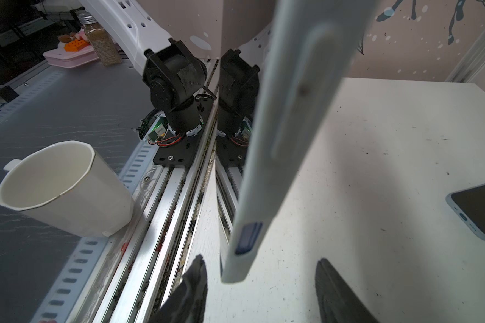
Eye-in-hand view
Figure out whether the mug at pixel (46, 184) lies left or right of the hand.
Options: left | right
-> left
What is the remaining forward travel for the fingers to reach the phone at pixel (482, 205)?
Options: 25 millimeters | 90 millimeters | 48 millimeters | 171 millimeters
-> 171 millimeters
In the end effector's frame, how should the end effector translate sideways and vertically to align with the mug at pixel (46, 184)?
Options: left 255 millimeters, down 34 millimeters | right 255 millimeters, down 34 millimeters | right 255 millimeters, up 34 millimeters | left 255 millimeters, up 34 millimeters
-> left 255 millimeters, down 34 millimeters
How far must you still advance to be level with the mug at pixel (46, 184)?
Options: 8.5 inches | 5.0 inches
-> 5.0 inches
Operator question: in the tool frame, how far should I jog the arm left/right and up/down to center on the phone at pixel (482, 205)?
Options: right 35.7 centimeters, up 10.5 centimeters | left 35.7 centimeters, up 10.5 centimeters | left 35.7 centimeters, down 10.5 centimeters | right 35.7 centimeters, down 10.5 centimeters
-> right 35.7 centimeters, down 10.5 centimeters
